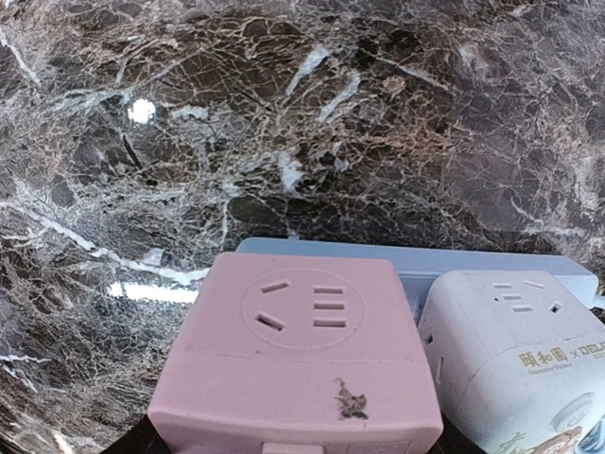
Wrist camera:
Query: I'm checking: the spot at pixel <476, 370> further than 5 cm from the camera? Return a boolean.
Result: true
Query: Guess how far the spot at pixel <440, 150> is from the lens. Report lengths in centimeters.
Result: That's 11.9 cm.
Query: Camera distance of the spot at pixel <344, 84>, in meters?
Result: Roughly 0.112 m.
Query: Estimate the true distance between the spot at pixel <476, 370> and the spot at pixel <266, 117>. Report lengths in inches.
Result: Roughly 4.3 in in a straight line.
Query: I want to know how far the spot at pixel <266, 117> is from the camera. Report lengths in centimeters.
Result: Roughly 11.8 cm from the viewpoint.
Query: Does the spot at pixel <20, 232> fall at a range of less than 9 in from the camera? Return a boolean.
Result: true
